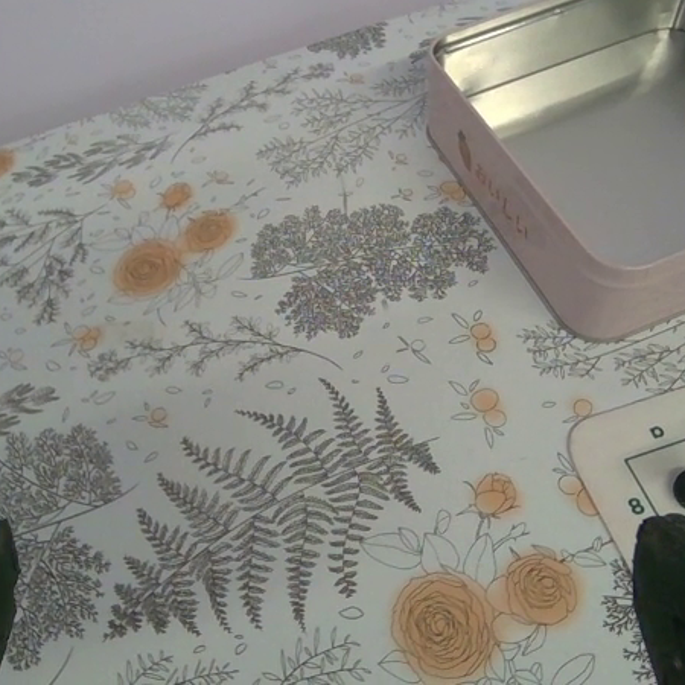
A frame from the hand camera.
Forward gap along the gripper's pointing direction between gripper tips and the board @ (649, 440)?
16.2 cm
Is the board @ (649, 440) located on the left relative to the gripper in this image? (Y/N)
N
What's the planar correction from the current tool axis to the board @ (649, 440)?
right 14.2 cm, down 9.5 cm
